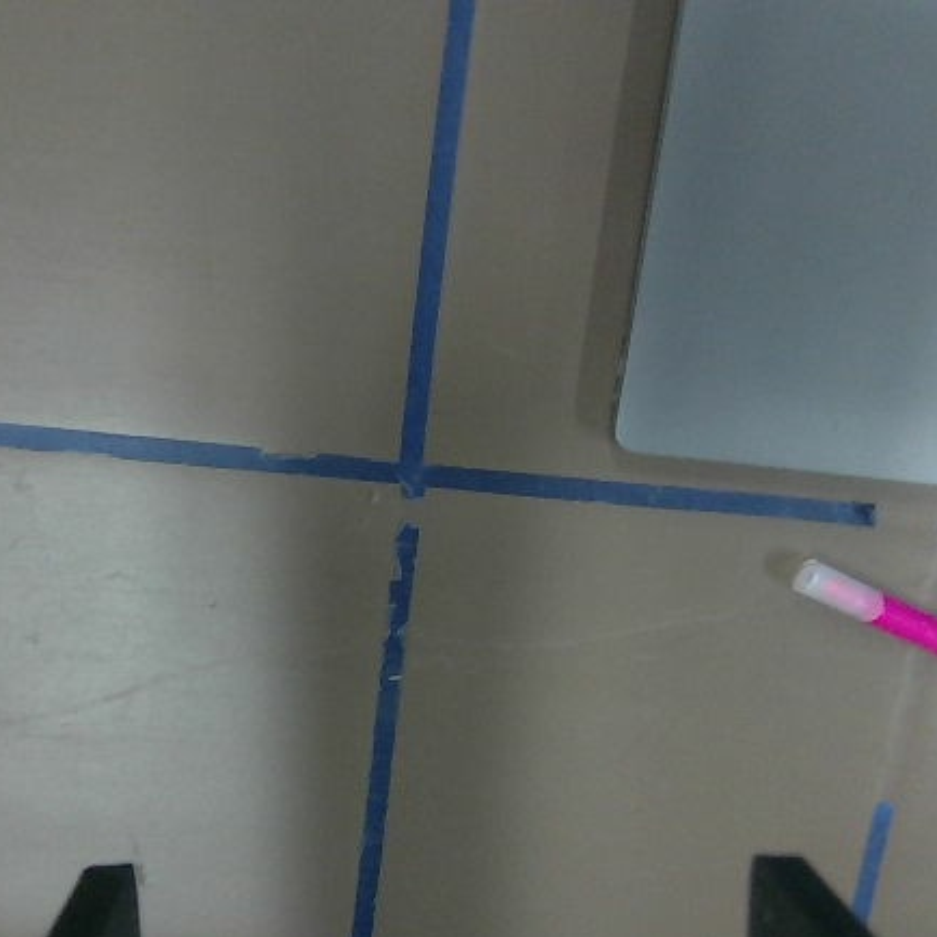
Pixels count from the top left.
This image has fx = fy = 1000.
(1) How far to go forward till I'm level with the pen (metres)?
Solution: about 0.278 m
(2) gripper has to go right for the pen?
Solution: yes
